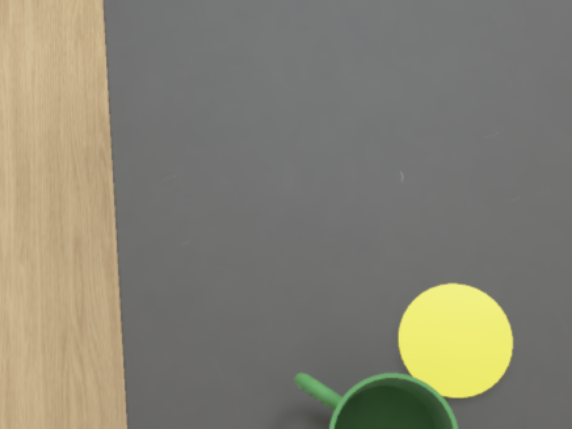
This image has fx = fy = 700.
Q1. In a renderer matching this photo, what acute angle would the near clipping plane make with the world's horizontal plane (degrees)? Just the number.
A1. 18

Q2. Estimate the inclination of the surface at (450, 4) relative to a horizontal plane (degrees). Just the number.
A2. 0

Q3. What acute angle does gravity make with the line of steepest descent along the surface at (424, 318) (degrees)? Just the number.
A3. 90

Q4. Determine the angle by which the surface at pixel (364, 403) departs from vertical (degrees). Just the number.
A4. 90

